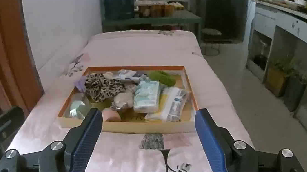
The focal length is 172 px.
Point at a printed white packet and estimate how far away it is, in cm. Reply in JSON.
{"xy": [175, 103], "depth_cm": 36.2}
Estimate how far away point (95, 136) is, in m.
0.100
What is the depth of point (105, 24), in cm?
131.5
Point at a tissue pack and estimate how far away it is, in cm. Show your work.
Pixel: (147, 96)
Endpoints: (134, 94), (159, 98)
Size in pixels = √((159 - 134)² + (98 - 94)²) = 25 px
True size ≈ 5.3 cm
Depth = focal length · true size / size in pixels = 172 · 5.3 / 25 = 36.5 cm
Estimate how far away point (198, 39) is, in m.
1.458
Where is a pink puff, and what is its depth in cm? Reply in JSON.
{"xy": [111, 114], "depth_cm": 32.1}
